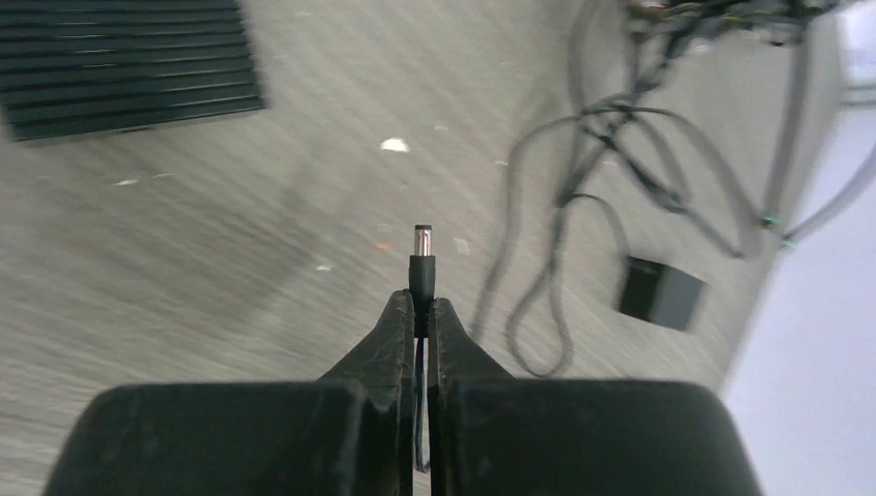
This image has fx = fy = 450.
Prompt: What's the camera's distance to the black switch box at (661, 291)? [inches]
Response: About 13 in

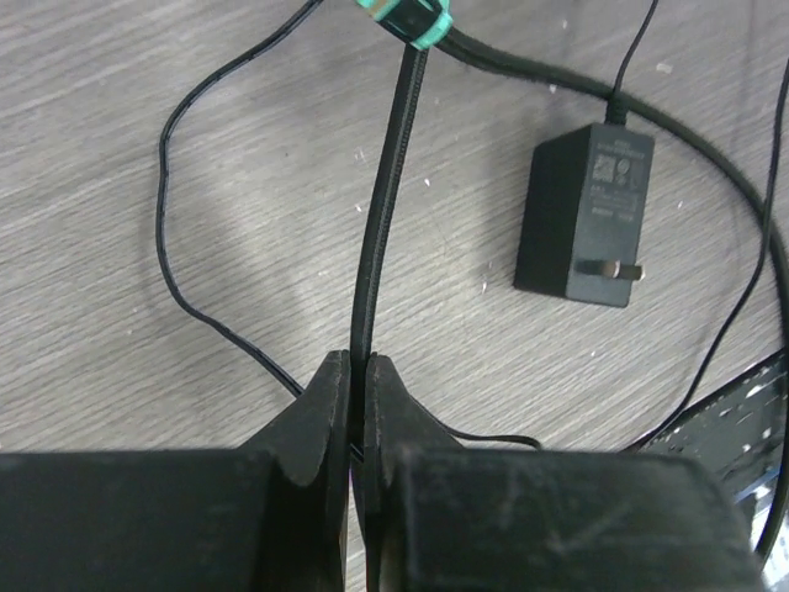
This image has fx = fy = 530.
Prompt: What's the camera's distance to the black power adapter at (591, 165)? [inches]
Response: About 8 in

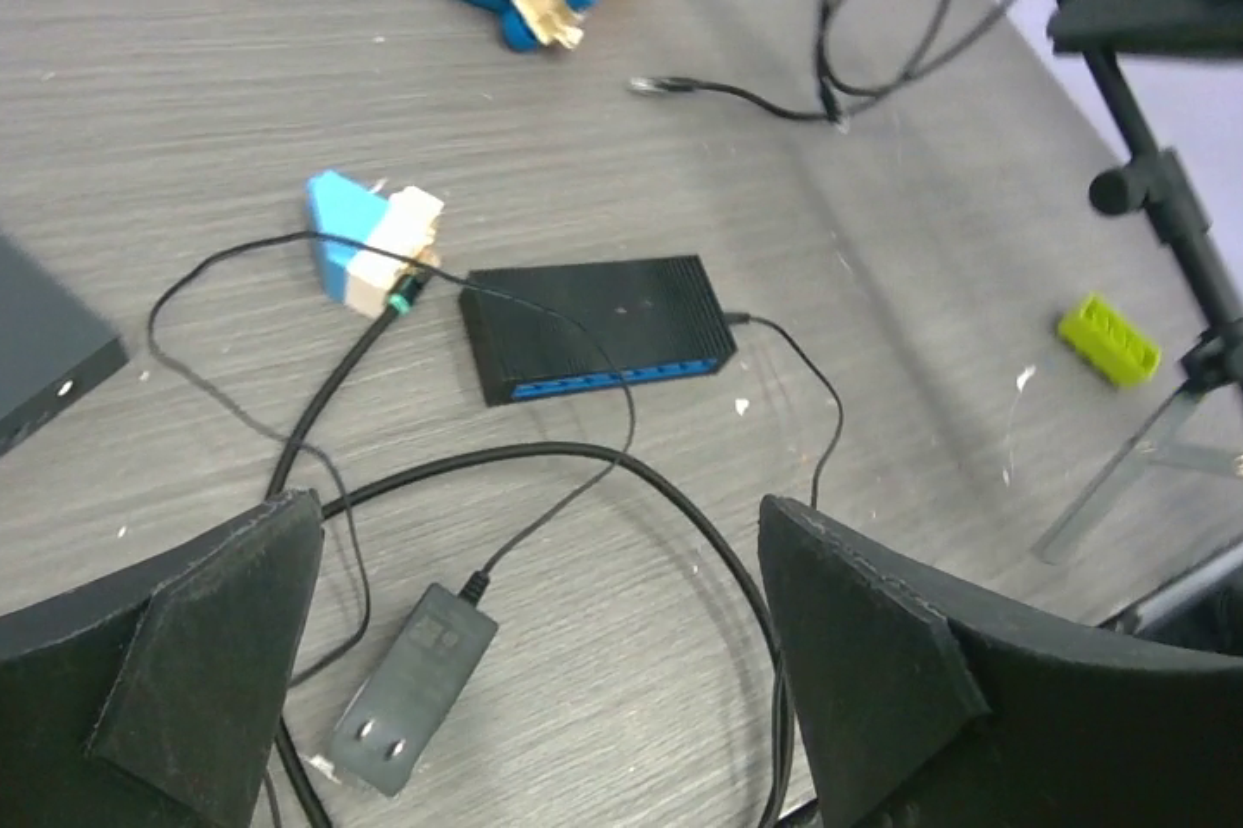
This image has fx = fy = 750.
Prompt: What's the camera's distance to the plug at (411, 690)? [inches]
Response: About 11 in

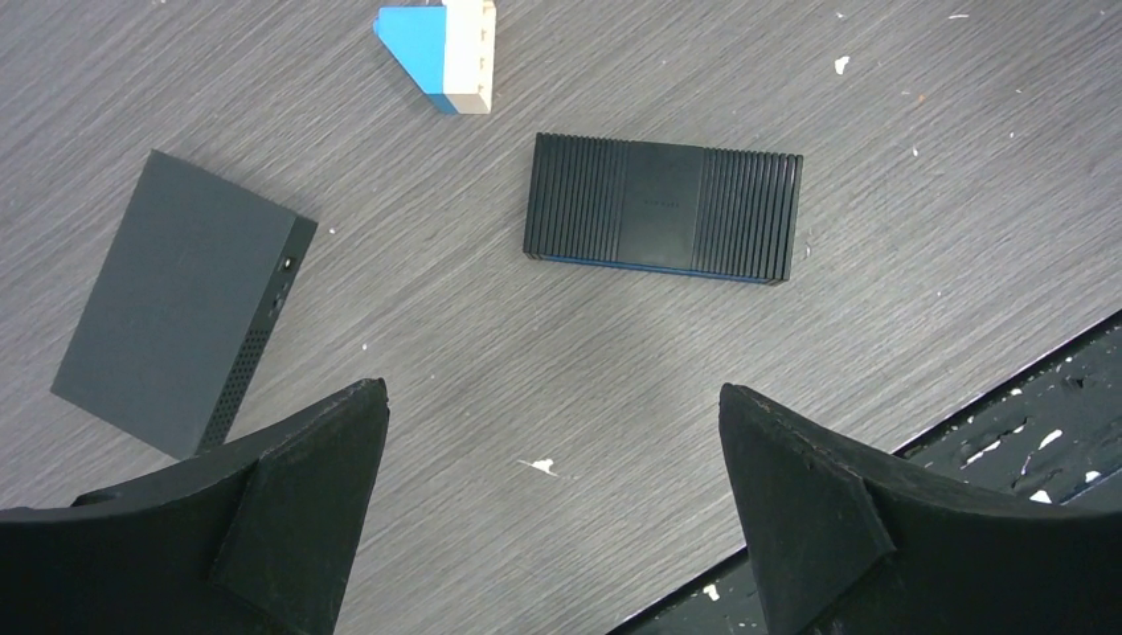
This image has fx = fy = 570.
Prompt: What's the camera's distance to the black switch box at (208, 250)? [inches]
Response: About 13 in

